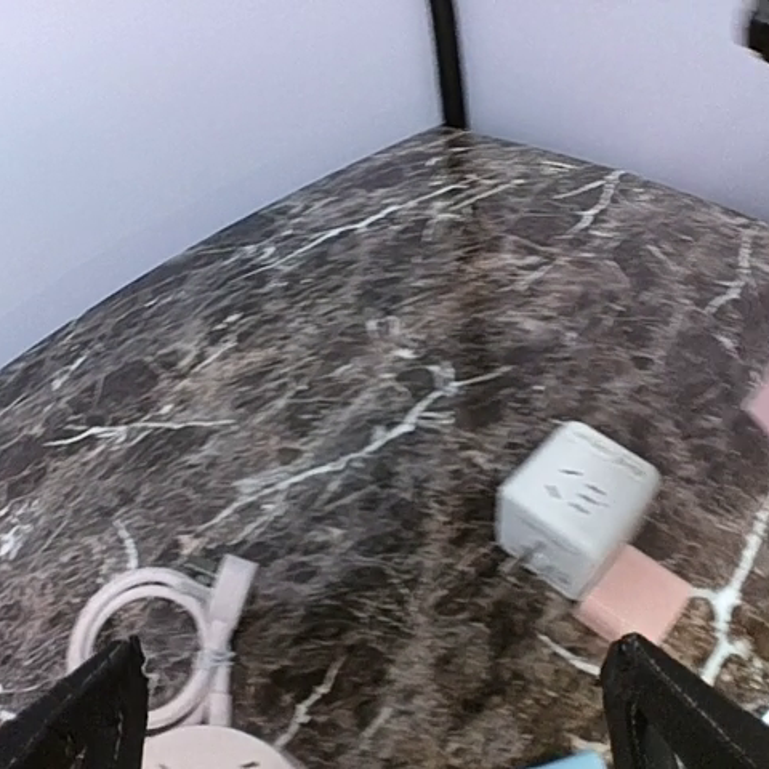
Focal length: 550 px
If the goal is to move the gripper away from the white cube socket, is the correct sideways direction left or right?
left
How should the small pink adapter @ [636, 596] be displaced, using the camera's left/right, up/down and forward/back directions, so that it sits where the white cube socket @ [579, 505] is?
left by 0.030 metres, up by 0.043 metres and forward by 0.007 metres
